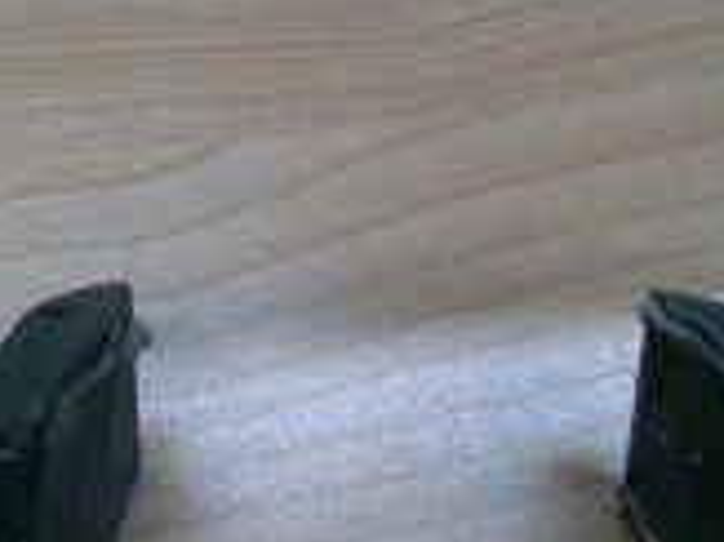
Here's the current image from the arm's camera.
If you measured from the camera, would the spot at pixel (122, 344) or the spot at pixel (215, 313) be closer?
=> the spot at pixel (122, 344)
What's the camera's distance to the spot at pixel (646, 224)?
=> Estimated at 13.1 centimeters.
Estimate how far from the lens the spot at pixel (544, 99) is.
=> I'd estimate 14.2 centimeters.
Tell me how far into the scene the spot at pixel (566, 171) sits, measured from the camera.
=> About 13.5 centimeters from the camera.
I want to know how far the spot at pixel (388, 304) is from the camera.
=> The spot at pixel (388, 304) sits about 12.1 centimeters away.
